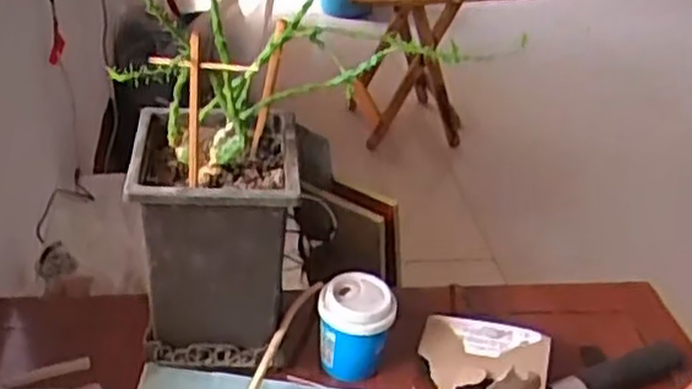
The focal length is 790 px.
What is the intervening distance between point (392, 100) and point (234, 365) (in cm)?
144.6

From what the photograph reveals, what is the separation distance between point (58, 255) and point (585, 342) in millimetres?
663

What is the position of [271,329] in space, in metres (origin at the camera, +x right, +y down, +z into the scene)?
(-0.060, 0.108, 0.629)

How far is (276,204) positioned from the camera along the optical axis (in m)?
0.544

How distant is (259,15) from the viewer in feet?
7.477

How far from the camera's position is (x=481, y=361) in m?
0.641

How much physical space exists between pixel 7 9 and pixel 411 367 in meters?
0.929

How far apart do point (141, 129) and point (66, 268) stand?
0.487 m

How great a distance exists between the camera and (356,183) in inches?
85.61

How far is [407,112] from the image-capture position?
209.6cm

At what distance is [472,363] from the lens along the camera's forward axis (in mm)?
636

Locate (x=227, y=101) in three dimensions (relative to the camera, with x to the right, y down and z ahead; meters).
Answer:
(-0.080, -0.063, 0.532)

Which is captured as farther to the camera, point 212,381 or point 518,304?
point 518,304

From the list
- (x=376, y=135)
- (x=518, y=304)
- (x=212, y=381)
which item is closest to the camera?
(x=212, y=381)

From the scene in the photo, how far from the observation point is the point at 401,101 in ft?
6.688

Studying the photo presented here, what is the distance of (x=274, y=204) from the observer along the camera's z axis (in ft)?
1.788

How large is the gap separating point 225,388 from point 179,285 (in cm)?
10.1

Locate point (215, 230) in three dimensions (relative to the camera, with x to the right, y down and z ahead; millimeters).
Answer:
(-94, 26, 563)

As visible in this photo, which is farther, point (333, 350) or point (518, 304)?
point (518, 304)

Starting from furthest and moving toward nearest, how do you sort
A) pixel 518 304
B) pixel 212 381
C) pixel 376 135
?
1. pixel 376 135
2. pixel 518 304
3. pixel 212 381

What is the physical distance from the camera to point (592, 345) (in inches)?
27.57

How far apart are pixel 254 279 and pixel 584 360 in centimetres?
28.3
